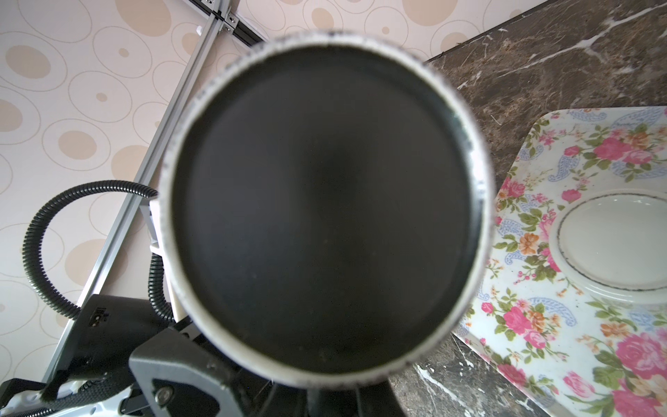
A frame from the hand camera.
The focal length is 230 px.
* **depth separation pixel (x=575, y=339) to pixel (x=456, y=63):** 24 cm.
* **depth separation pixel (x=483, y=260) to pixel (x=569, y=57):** 25 cm.
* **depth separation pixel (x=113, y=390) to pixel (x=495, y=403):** 9 cm.
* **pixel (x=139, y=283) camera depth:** 58 cm.
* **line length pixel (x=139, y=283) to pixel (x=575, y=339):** 80 cm.
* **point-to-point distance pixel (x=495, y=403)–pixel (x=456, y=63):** 52 cm.
